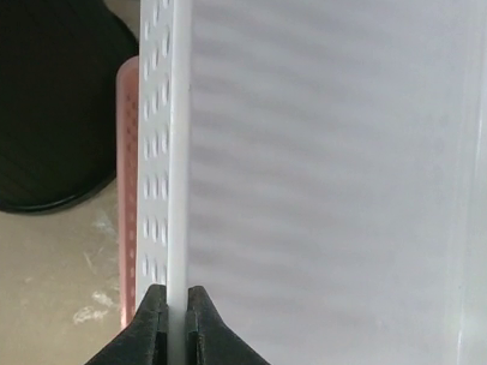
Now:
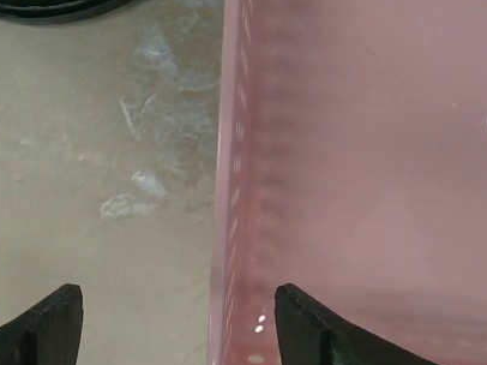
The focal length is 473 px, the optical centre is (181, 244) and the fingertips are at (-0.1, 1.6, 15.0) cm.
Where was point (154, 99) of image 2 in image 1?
[103, 249]
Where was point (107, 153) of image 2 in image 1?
[76, 283]
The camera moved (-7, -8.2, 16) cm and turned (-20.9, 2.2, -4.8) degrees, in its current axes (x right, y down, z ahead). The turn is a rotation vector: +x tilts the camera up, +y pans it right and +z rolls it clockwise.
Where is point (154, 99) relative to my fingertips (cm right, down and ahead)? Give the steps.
In image 1: (103, 249)
Lens distortion: small
With the camera's turn undone = (103, 249) rotated by (20.9, -2.2, 4.8) degrees = (85, 60)
Disparity in x = 85 - 154 = -69 px
Pixels from centre = 85 - 181 = -96 px
Depth = (focal length · move right - pixels from centre · move ahead) / disparity = (473 · (-7) - (-96) · 16) / (-69) = (-3311 - (-1536)) / (-69) = -1775 / (-69) = 25.7 cm
Right of the camera = (x - centre x) · depth / focal length = (154 - 181) · 25.7 / 473 = -1.5 cm
Down from the camera = (y - centre y) · depth / focal length = (99 - 244) · 25.7 / 473 = -7.9 cm
Offset = (right, down, depth) - fingertips = (-1.5, -7.9, 25.7) - (-0.1, 1.6, 15.0) = (-1.4, -9.5, 10.7) cm
Is that point where the fingertips would close? no
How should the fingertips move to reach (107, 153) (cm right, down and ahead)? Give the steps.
In image 1: (76, 283)
Lens distortion: small
With the camera's turn undone = (76, 283) rotated by (20.9, -2.2, 4.8) degrees = (56, 96)
Disparity in y = 96 - 153 = -57 px
Pixels from centre = 96 - 244 = -148 px
Depth = (focal length · move down - pixels from centre · move ahead) / disparity = (473 · (-8.2) - (-148) · 16) / (-57) = (-3878.6 - (-2368)) / (-57) = -1510.6 / (-57) = 26.5 cm
Right of the camera = (x - centre x) · depth / focal length = (107 - 181) · 26.5 / 473 = -4.1 cm
Down from the camera = (y - centre y) · depth / focal length = (153 - 244) · 26.5 / 473 = -5.1 cm
Offset = (right, down, depth) - fingertips = (-4.1, -5.1, 26.5) - (-0.1, 1.6, 15.0) = (-4.0, -6.7, 11.5) cm
Is that point where the fingertips would close? no
